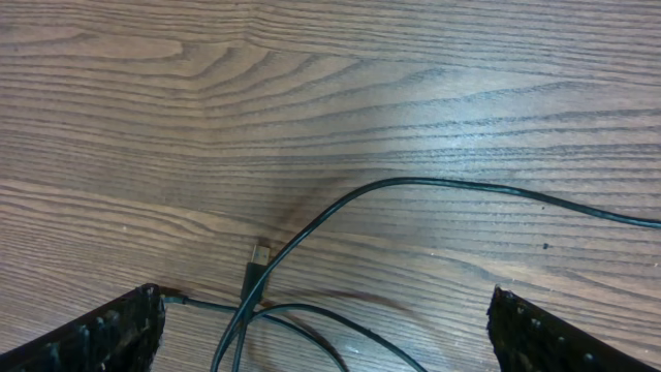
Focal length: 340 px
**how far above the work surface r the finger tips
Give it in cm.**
14.1 cm

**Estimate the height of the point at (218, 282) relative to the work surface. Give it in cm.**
0.0 cm

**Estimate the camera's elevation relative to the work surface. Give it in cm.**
23.2 cm

